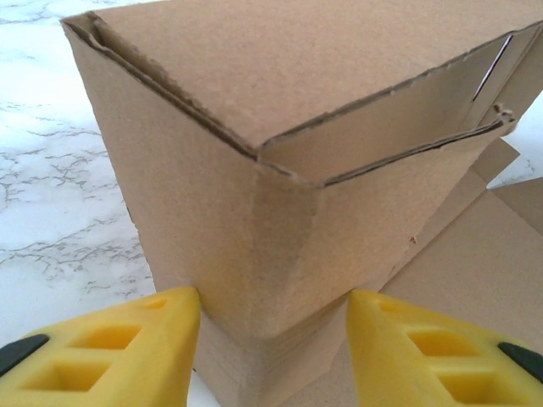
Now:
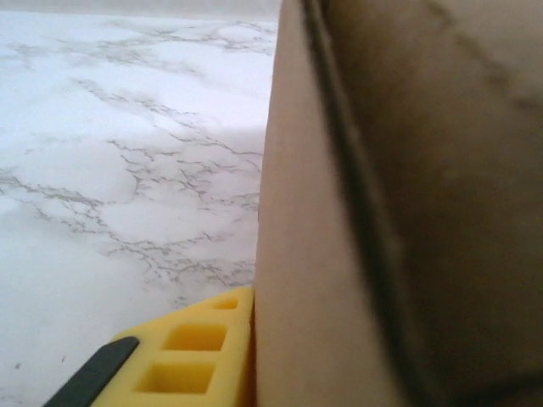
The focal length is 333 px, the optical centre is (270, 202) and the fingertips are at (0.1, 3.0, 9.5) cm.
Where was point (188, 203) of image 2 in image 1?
[71, 195]
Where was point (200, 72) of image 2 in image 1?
[39, 57]
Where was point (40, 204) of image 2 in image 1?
out of view
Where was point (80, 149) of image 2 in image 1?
out of view
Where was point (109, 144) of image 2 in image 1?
out of view
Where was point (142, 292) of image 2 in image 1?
[47, 289]
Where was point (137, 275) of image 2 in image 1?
[37, 275]
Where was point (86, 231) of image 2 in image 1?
out of view
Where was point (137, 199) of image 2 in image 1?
[11, 206]
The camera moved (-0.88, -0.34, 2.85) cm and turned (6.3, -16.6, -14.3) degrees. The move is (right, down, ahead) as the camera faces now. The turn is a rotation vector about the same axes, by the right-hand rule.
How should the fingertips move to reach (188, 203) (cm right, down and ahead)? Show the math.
Same point in image 1: (71, 195)
Lens distortion: small
With the camera's turn undone = (71, 195) rotated by (-6.3, 16.6, 14.3) degrees = (187, 198)
Parallax in y = 198 - 203 = -5 px, too small to triangulate
Depth by eye ~ 20.6 cm
Right of the camera = (x - centre x) * depth / focal length = (188 - 270) * 20.6 / 333 = -5.1 cm
Down from the camera = (y - centre y) * depth / focal length = (203 - 202) * 20.6 / 333 = 0.1 cm
From the fingertips = (right, down, depth) - fingertips = (-5.1, 0.1, 20.6) - (0.1, 3.0, 9.5) = (-5.2, -2.9, 11.1) cm
Is that point where the fingertips would close? no
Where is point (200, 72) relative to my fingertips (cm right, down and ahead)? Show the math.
Same point in image 1: (39, 57)
Lens distortion: small
With the camera's turn undone = (39, 57) rotated by (-6.3, 16.6, 14.3) degrees = (197, 80)
Parallax in y = 80 - 72 = 8 px, too small to triangulate
Depth by eye ~ 29.0 cm
Right of the camera = (x - centre x) * depth / focal length = (200 - 270) * 29.0 / 333 = -6.1 cm
Down from the camera = (y - centre y) * depth / focal length = (72 - 202) * 29.0 / 333 = -11.3 cm
From the fingertips = (right, down, depth) - fingertips = (-6.1, -11.3, 29.0) - (0.1, 3.0, 9.5) = (-6.2, -14.3, 19.5) cm
Is that point where the fingertips would close? no
